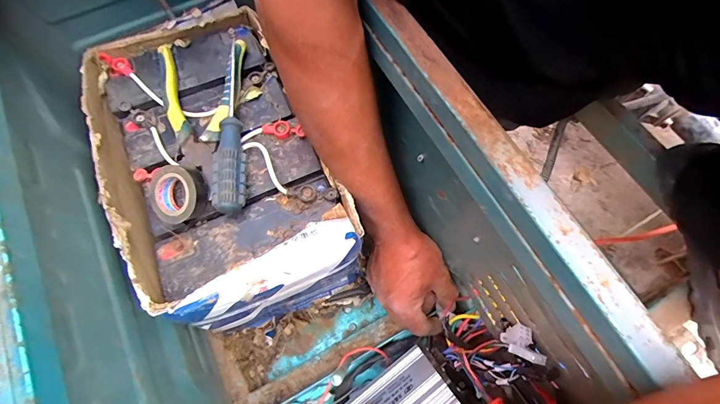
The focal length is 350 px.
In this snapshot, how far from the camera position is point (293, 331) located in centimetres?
44.9

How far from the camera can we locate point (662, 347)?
0.16 m

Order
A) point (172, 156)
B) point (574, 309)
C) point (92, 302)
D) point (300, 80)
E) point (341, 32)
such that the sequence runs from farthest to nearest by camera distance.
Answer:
point (172, 156)
point (92, 302)
point (300, 80)
point (341, 32)
point (574, 309)

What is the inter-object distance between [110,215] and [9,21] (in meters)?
0.22

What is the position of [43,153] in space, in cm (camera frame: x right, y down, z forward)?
(-28.3, -4.4, 31.0)

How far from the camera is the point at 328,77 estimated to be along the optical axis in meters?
0.24

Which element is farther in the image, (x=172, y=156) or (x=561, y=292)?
(x=172, y=156)

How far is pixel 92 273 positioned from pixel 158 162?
0.12 m

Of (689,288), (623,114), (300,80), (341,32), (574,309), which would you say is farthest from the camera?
(623,114)

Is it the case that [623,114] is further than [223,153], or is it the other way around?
[623,114]

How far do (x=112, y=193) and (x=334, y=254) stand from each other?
21.3 cm

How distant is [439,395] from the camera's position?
0.31m

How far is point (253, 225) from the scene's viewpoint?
0.33 m

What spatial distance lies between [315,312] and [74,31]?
42.9 centimetres

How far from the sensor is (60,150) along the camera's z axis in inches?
13.38

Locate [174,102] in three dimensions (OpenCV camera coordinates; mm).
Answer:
(-190, -102, 355)

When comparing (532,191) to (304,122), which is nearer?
(532,191)

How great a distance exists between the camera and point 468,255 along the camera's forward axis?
1.084 feet

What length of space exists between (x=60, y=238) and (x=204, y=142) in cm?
13.8

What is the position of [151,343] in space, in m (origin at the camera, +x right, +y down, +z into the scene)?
(-0.194, 0.132, 0.323)

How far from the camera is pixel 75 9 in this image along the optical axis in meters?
0.36

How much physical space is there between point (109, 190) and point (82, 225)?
1.48 inches

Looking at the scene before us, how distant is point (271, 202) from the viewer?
0.34 meters
